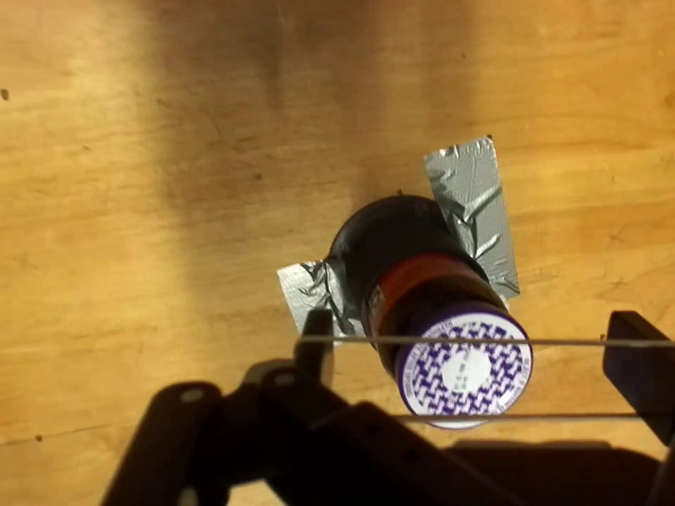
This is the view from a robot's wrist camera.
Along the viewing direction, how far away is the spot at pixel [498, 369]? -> It's roughly 23.4 centimeters from the lens.
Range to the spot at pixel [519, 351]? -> That's 23.2 centimeters.
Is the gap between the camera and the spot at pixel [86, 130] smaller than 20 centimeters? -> no
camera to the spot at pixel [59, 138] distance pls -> Maybe 31.4 centimeters.
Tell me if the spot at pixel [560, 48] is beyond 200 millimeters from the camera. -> yes
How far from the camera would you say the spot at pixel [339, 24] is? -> Estimated at 30.7 centimeters.
